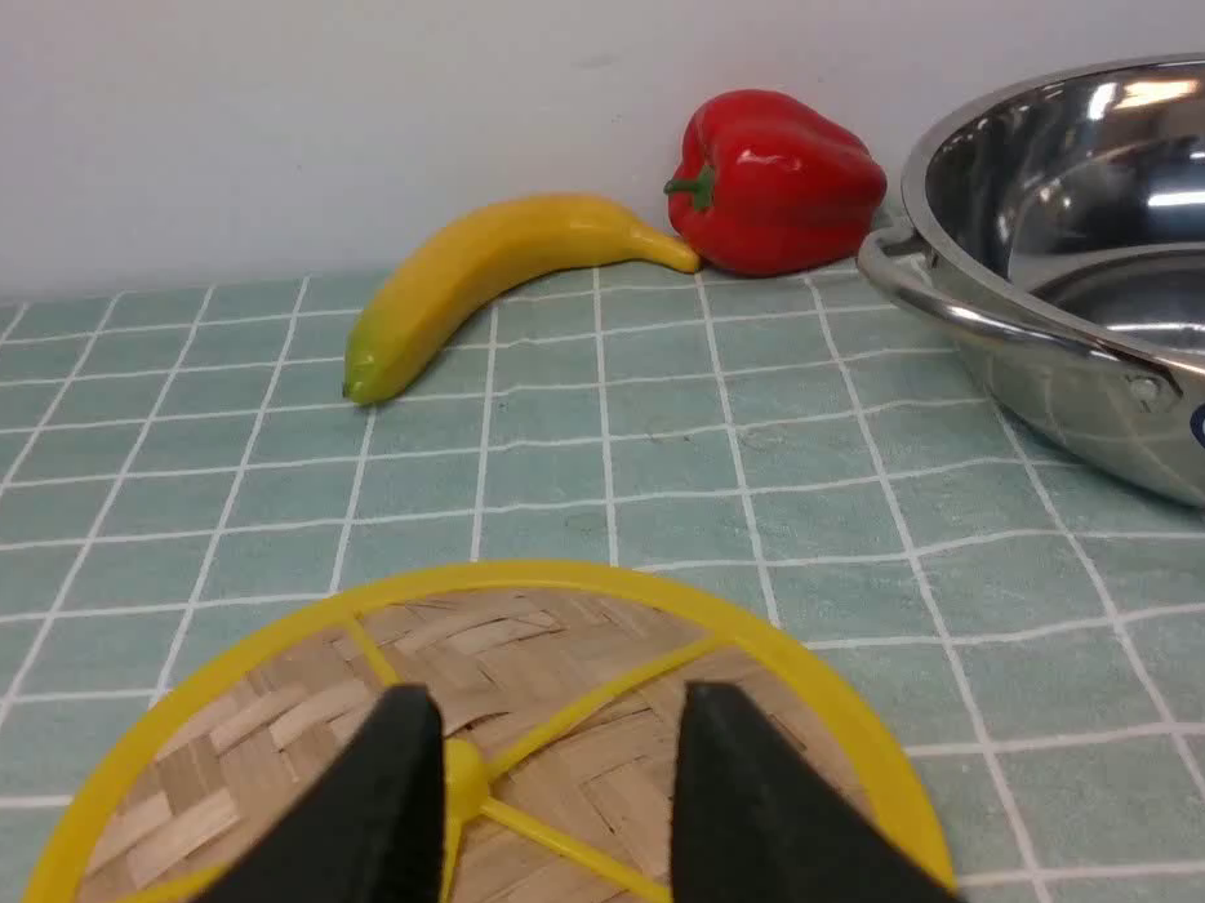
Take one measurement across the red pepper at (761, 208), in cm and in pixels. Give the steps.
Actual size ≈ 7.6 cm
Edges: (731, 271), (811, 110)
Apparent size = √((811 − 731)² + (271 − 110)²) = 180 px
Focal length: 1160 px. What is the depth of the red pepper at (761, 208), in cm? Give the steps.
Distance from the camera = focal length × actual size / apparent size = 1160 × 7.6 / 180 = 49.0 cm
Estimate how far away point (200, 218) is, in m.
0.570
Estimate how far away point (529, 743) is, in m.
0.282
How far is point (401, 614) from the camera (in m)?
0.344
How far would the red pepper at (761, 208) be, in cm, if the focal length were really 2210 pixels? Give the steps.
Distance from the camera = focal length × actual size / apparent size = 2210 × 7.6 / 180 = 93.3 cm
